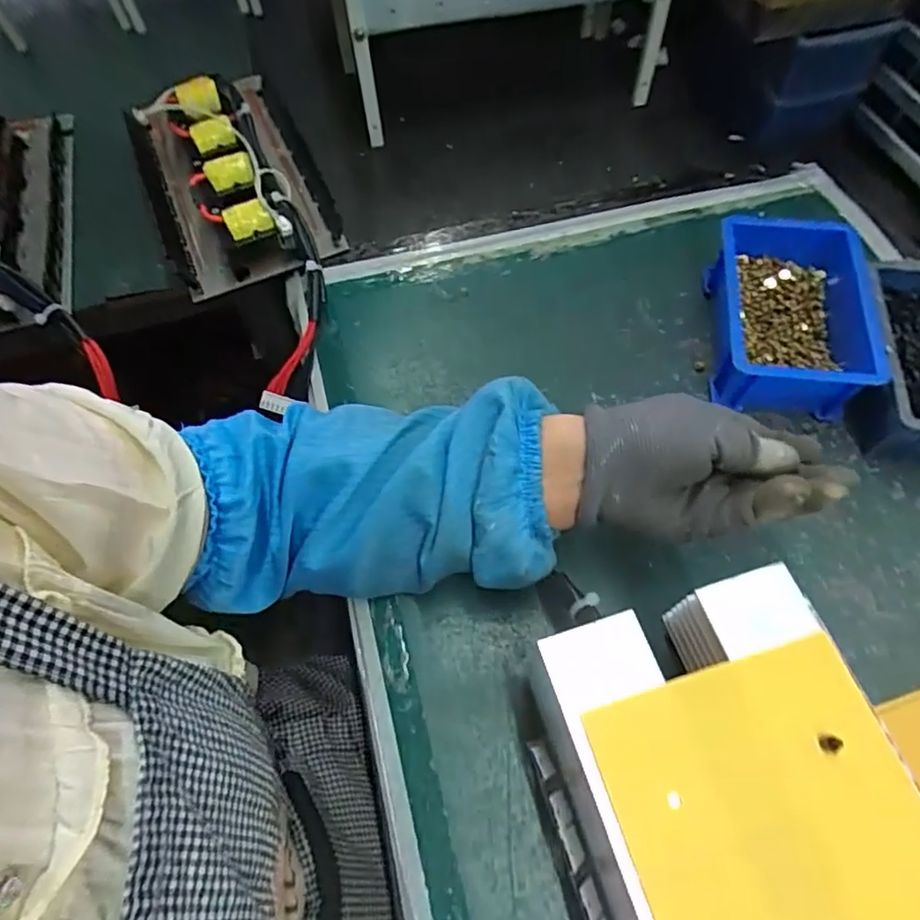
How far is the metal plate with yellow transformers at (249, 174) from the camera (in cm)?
54.0
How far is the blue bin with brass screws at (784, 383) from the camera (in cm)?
43.6
